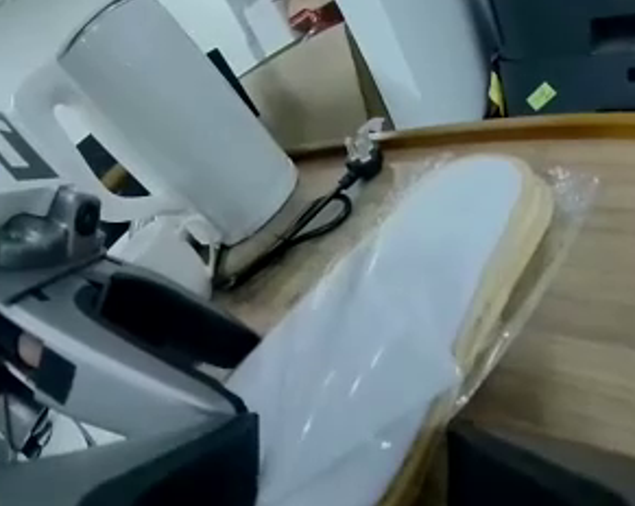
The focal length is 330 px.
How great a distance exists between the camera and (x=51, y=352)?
10.2cm

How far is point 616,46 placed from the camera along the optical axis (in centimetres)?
37.2

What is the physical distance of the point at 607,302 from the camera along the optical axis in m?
0.11

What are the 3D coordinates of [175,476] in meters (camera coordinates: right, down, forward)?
(-0.028, 0.043, 0.055)

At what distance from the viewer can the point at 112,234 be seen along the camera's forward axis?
0.48 metres

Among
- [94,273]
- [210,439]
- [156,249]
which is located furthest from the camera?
[156,249]

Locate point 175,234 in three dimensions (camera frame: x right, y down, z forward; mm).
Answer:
(-125, -17, 284)

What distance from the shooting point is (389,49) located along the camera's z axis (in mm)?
566

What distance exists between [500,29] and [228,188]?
0.62 metres

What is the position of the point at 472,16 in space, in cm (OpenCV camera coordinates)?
(39.3, -63.3, 71.0)

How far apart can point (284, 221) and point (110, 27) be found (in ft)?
0.79

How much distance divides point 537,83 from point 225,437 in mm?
734

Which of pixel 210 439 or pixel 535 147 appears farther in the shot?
pixel 535 147

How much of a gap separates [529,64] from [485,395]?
66.6 cm

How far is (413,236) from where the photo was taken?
0.444 feet

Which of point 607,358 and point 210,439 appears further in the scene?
point 607,358

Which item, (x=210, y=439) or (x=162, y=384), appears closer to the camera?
(x=210, y=439)

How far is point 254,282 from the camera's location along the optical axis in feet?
0.93

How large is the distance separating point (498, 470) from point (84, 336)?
13.4 cm

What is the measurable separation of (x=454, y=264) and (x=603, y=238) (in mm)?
86

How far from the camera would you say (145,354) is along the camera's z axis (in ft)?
0.38

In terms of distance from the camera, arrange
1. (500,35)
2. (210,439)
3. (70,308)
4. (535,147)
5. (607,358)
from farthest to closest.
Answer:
(500,35)
(535,147)
(70,308)
(607,358)
(210,439)

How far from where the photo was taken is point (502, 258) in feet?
0.43
